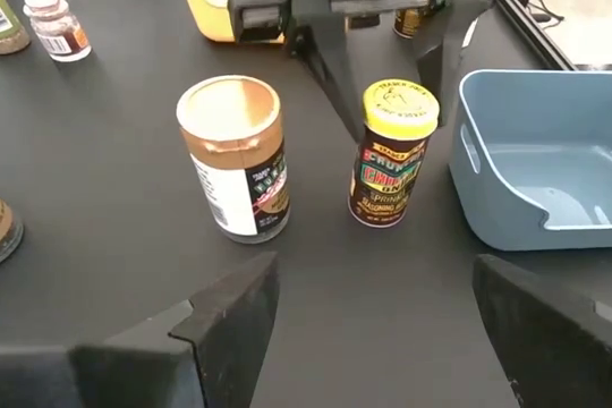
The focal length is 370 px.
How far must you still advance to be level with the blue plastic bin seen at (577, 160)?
About 10.3in
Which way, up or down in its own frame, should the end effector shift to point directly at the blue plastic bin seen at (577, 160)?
Down
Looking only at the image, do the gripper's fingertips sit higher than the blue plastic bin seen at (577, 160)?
No
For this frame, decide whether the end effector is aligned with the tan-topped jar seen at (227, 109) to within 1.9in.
No
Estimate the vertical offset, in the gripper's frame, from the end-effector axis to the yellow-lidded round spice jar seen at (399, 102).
1.4in up
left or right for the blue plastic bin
Right
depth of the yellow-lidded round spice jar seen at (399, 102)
About 8.9in
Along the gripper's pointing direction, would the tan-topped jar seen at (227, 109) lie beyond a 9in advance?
No
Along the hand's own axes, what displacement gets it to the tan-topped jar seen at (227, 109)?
3.0in left / 1.3in up / 4.6in forward
